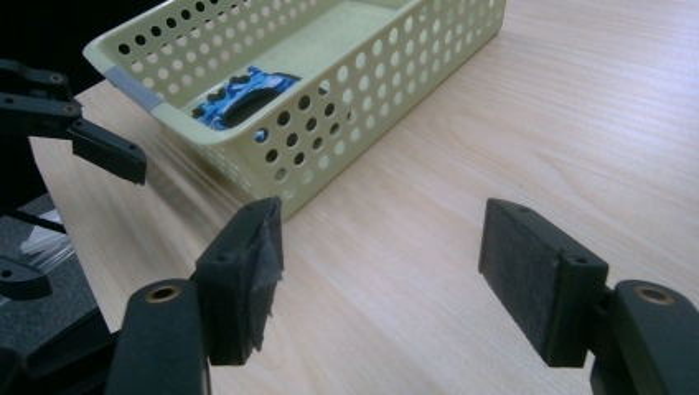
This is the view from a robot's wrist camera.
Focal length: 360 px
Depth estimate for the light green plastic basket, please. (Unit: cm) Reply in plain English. The light green plastic basket is at a depth of 21.0 cm.
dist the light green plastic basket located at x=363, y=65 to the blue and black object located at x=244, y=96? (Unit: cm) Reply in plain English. The Euclidean distance from the light green plastic basket located at x=363, y=65 to the blue and black object located at x=244, y=96 measures 11.9 cm.
